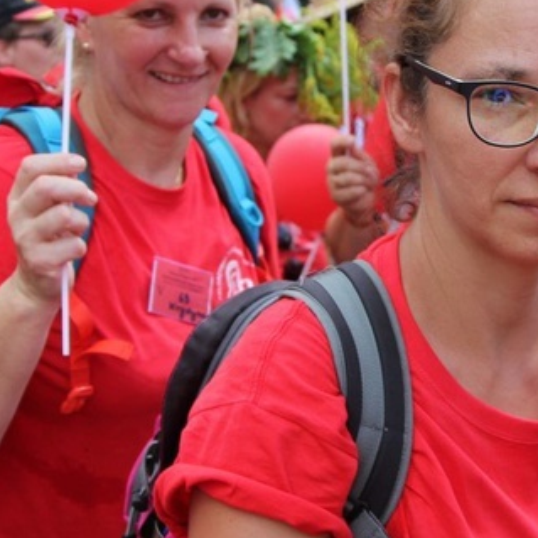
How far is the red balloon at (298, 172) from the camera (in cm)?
460.2
